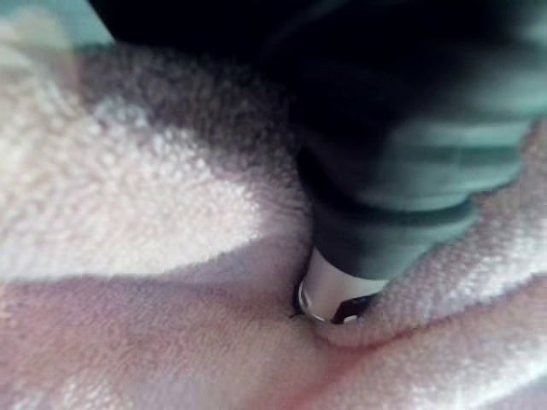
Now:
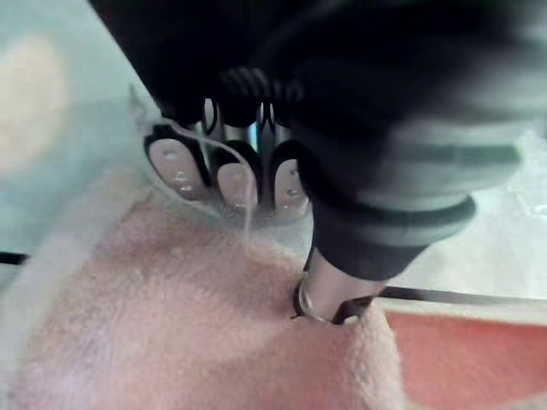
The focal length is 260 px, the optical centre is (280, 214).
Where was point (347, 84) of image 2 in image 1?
on the gripper
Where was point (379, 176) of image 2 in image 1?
on the gripper
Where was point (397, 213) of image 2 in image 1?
on the gripper
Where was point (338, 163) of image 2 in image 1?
on the gripper
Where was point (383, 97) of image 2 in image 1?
on the gripper
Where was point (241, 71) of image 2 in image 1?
moved
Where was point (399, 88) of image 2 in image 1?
on the gripper
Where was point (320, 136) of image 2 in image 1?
on the gripper
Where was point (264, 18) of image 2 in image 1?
on the gripper
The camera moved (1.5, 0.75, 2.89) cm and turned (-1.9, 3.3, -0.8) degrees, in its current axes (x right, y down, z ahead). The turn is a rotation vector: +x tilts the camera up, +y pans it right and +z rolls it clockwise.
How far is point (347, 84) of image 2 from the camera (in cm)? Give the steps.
Same point in image 1: it moves with the camera, so can't triangulate
Depth ≈ 6.7 cm
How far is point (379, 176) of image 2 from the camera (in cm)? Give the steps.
Same point in image 1: it moves with the camera, so can't triangulate
Depth ≈ 7.8 cm
